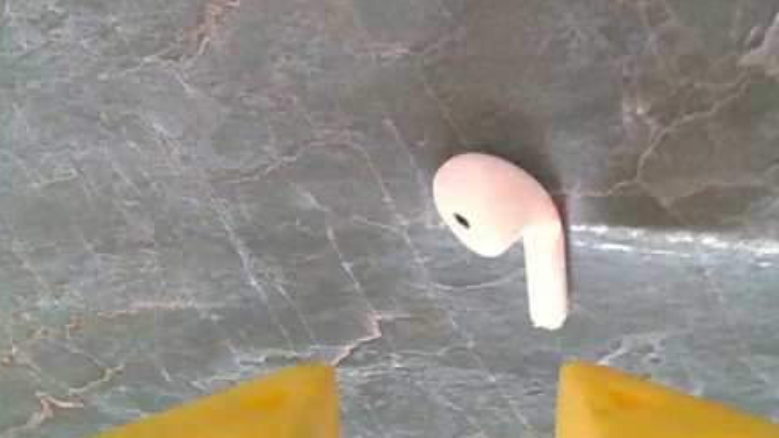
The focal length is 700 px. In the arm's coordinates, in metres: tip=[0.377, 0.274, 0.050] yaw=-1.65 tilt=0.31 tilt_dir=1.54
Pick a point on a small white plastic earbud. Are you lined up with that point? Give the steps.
Small white plastic earbud: at (492, 203)
Spot straight below the gripper: (499, 270)
Gap right in the image ≈ 0.000 m
Gap up in the image ≈ 0.017 m
Image right, in the arm's axes = (cos(yaw), sin(yaw)) = (cos(-1.65), sin(-1.65)) = (-0.079, -0.997)
Image up, in the arm's axes = (-sin(yaw), cos(yaw)) = (0.997, -0.079)
Move = gap right × image right + gap up × image up = 0.000 × (-0.079, -0.997) + 0.017 × (0.997, -0.079) = (0.017, -0.001) m
Target = tip + move = (0.377, 0.274) + (0.017, -0.001) = (0.394, 0.273) m
Distance to move = √(0.017² + (-0.001)²) = 0.017 m
Lined up (within 0.02 m)? 0.017 < 0.02, so yes
